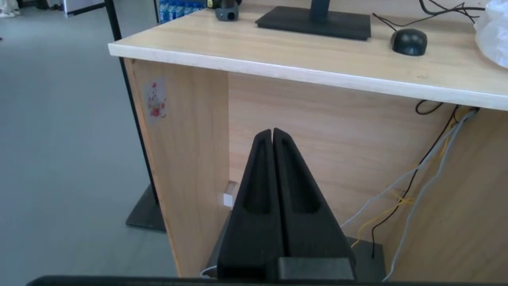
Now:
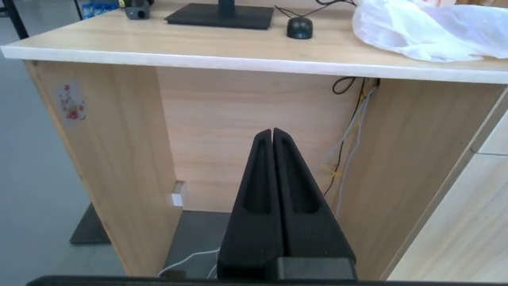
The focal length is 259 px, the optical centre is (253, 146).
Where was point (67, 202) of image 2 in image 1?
[127, 185]
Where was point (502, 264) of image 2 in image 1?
out of view
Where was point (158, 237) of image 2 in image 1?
[207, 235]
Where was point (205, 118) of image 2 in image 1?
[269, 123]
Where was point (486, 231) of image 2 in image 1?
out of view
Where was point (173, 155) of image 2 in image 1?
[230, 155]
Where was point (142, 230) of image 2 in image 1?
[195, 228]
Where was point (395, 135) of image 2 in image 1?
[497, 173]
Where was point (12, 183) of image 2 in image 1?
[83, 159]
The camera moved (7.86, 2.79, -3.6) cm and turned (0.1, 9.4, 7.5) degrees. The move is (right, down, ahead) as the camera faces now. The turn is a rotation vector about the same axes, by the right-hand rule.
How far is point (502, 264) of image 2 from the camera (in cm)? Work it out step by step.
In image 1: out of view, so can't triangulate
Depth: about 74.5 cm
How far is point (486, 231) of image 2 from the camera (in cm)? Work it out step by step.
In image 1: out of view, so can't triangulate
Depth: about 65.0 cm
